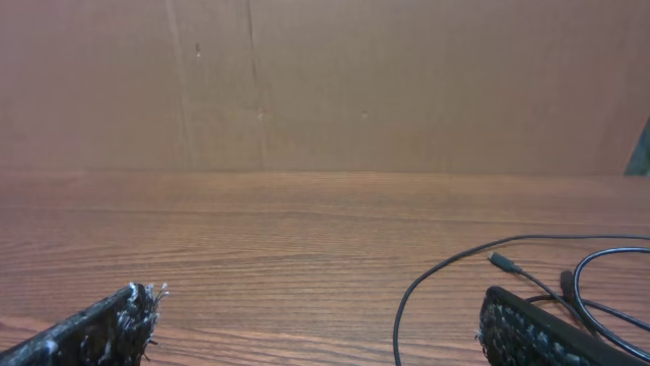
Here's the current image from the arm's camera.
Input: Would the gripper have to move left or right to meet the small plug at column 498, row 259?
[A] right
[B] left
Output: A
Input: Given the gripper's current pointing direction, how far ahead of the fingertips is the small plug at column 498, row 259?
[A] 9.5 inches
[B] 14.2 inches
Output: A
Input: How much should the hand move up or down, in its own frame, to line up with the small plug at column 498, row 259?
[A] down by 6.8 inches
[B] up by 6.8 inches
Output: A
